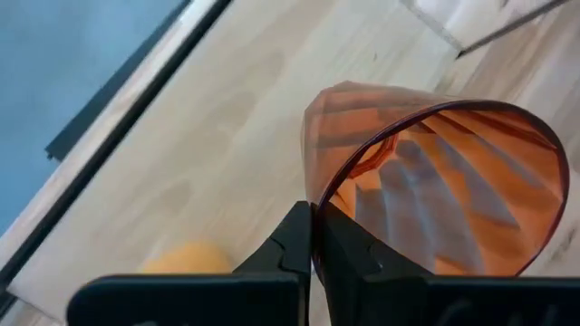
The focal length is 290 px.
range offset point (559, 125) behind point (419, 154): 21 cm.
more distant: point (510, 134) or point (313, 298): Point (313, 298).
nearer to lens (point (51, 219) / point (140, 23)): Point (51, 219).
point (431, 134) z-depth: 14 cm.
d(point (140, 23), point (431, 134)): 111 cm.
